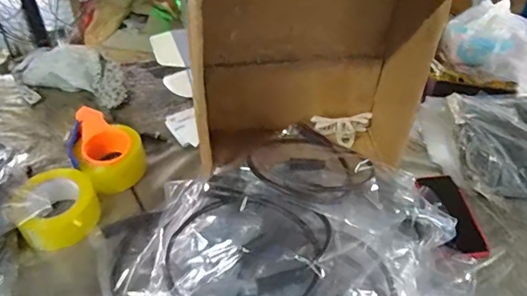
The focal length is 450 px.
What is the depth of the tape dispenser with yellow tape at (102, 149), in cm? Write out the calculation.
Edges: (99, 111), (99, 193)
Real size ≈ 15.0 cm
Apparent size = 193 − 111 = 82 px
Depth = focal length × real size ÷ apparent size = 450 × 15.0 ÷ 82 = 82.3 cm
